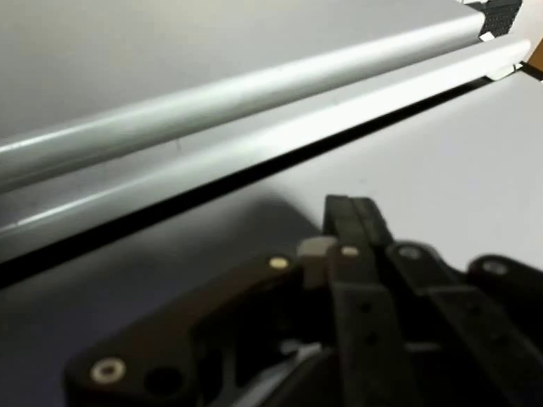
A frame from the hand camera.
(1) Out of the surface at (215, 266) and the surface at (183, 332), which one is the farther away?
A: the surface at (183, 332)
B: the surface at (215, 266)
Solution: B
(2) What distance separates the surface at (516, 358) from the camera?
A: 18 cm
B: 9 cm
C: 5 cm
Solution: B
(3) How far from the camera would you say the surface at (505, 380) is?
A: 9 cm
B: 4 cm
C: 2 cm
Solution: A
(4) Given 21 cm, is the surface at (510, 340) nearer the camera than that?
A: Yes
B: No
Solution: A
